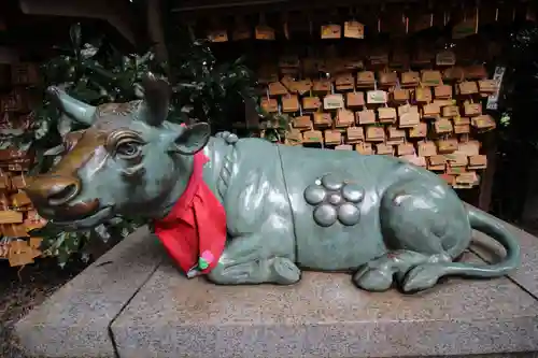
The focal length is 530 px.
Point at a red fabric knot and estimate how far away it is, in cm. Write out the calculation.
Position in the image: (195, 225)
Opposite edges: (192, 276), (199, 152)
Apparent size = sqrt((199 - 192)**2 + (276 - 152)**2) = 124 px
True size ~ 36.2 cm
Distance from the camera = focal length * true size / apparent size = 530 * 36.2 / 124 = 154.7 cm
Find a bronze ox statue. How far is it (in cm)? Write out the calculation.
Position in the image: (259, 199)
Opposite edges: (57, 152), (518, 255)
Apparent size = sqrt((518 - 57)**2 + (255 - 152)**2) = 472 px
True size ~ 137.1 cm
Distance from the camera = focal length * true size / apparent size = 530 * 137.1 / 472 = 153.9 cm
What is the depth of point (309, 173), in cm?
162.3
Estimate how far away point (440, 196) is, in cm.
154.7
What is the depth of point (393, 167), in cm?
163.5
